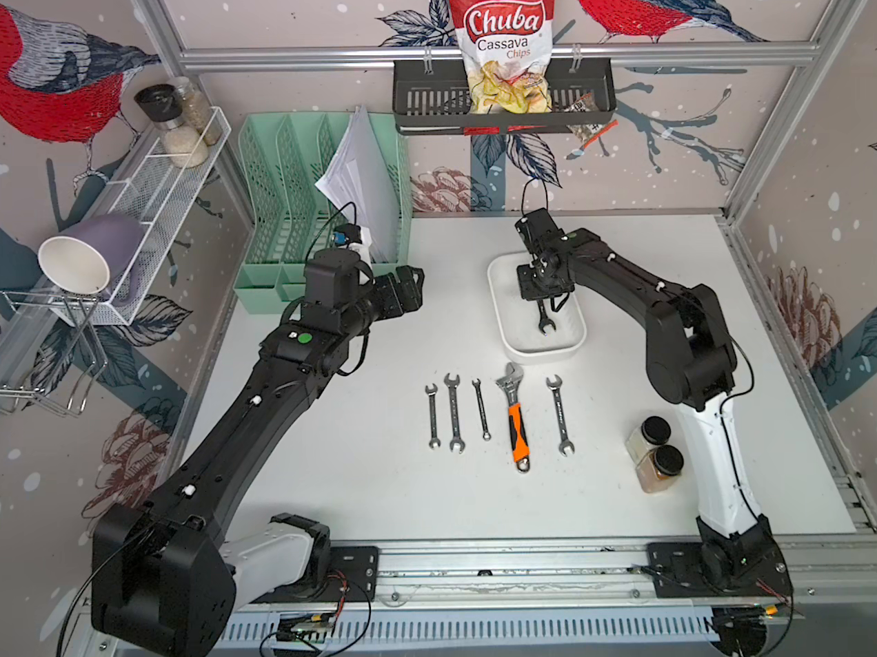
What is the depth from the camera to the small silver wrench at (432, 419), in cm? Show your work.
Edges: (430, 388), (434, 450)
True size ≈ 10.9 cm
Size in pixels = √((434 − 430)² + (450 − 388)²) = 62 px
Focal length ≈ 500 px
Depth = focal length × true size / size in pixels = 500 × 10.9 / 62 = 87.9 cm
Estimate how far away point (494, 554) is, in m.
0.779
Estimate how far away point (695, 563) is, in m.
0.743
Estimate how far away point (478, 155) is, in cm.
117.8
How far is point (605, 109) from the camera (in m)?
0.933
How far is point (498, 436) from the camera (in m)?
0.885
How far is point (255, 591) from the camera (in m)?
0.542
